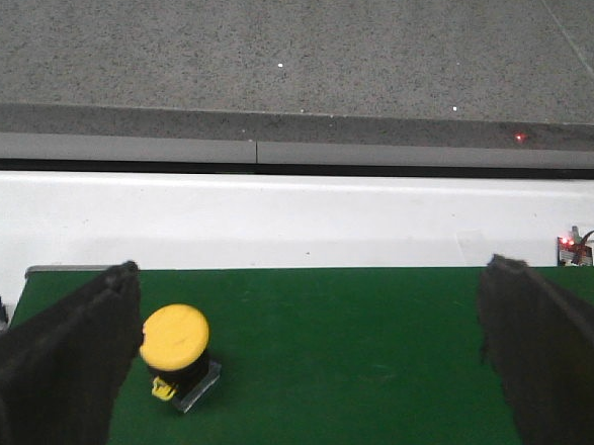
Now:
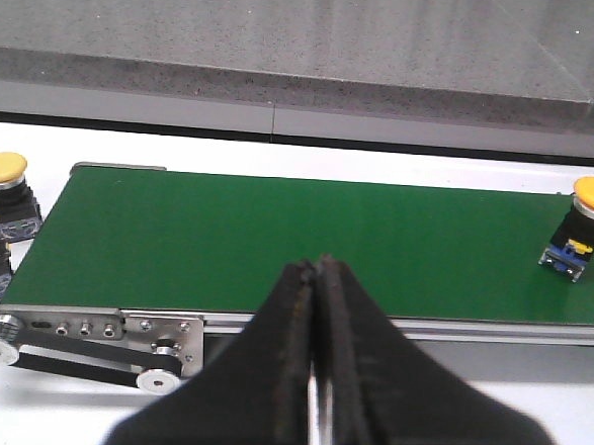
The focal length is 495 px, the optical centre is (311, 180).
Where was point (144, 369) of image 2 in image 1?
out of view
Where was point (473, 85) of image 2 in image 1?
[483, 110]
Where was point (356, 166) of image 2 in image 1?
[351, 203]
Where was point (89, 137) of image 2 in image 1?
[52, 185]
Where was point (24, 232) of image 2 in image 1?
out of view
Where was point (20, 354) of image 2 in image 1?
out of view
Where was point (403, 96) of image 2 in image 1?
[402, 128]
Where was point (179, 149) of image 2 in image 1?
[153, 194]
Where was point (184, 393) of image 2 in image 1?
on the gripper
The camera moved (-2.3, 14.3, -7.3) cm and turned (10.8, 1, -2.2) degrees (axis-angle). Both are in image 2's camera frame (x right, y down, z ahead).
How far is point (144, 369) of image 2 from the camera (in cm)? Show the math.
In image 1: out of view, so can't triangulate
Depth ≈ 31.6 cm
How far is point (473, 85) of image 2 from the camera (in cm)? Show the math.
In image 1: (483, 110)
Lens distortion: small
With the camera's turn undone = (483, 110) rotated by (-10.8, -1, 2.2) degrees = (473, 210)
Shift in y = 210 - 85 = 125 px
Pixels from centre = 210 - 180 = 30 px
Depth = (focal length · move down - pixels from centre · move ahead) / shift = (495 · 14.3 - 30 · (-7.3)) / 125 = (7078.5 - (-219)) / 125 = 7297.5 / 125 = 58.4 cm
